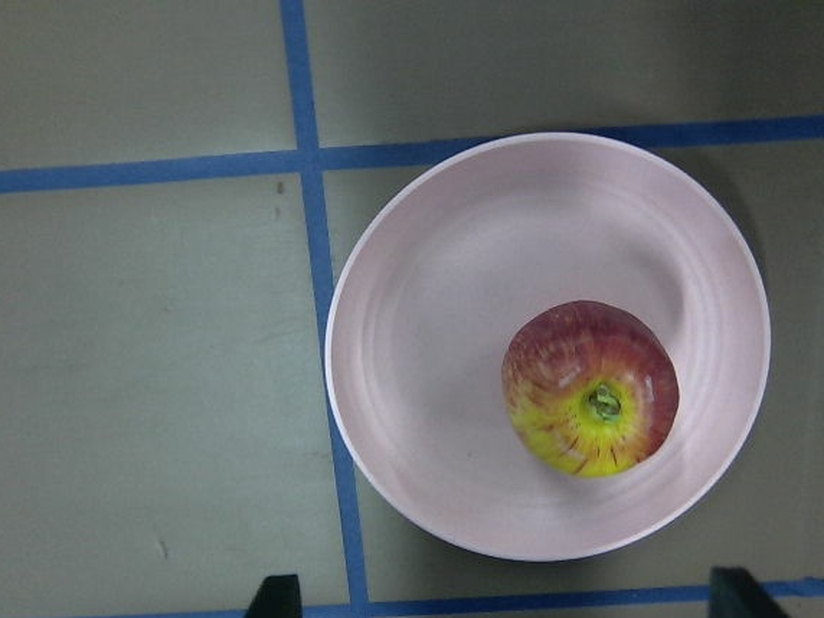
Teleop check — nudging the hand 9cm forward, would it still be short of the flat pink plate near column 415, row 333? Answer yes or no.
Yes

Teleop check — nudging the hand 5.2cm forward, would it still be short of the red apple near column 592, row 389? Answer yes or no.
Yes

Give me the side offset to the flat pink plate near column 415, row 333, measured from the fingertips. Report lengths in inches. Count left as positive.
1.1

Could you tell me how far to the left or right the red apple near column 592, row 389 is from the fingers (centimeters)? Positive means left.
-4.3

